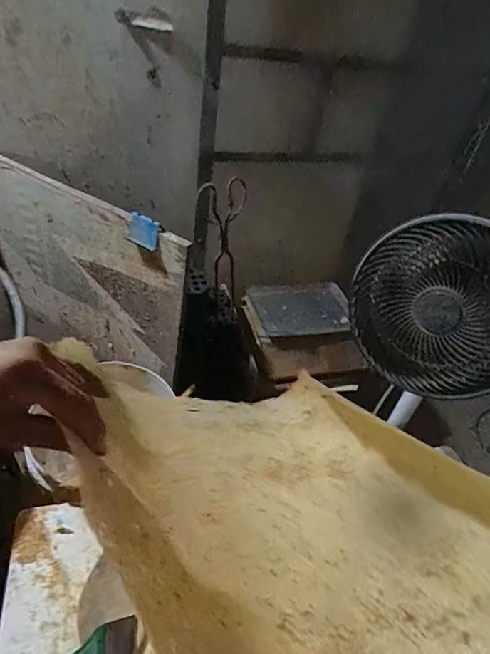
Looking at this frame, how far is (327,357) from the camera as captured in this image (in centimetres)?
121.8

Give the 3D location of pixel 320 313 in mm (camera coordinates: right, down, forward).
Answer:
(238, -44, 1321)

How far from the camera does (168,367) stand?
3.338 feet

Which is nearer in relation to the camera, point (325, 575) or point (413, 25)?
point (325, 575)

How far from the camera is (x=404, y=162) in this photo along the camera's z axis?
1.383 m

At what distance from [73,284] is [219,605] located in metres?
0.887

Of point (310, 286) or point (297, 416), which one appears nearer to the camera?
point (297, 416)

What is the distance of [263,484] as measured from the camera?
555 mm

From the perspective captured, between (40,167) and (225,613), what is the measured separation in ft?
3.354

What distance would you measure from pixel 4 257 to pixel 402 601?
1.157 m

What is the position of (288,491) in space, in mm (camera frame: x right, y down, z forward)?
(56, 214, 541)

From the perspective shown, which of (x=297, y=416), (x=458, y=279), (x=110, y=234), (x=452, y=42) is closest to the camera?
(x=458, y=279)

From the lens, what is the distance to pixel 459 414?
6.117 ft

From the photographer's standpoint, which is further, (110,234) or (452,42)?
(452,42)

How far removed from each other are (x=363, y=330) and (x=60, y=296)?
79.7 cm

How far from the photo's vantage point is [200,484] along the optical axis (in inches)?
19.99

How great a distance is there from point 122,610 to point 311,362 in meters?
0.802

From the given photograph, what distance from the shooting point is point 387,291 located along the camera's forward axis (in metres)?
0.688

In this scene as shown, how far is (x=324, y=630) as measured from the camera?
0.369 m

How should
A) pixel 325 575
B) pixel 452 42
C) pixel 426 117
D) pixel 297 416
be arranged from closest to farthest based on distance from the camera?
1. pixel 325 575
2. pixel 297 416
3. pixel 452 42
4. pixel 426 117

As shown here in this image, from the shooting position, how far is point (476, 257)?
0.602m

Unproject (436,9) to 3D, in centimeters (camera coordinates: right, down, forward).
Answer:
(50.8, -84.2, 111.0)

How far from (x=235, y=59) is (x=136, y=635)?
3.937 feet
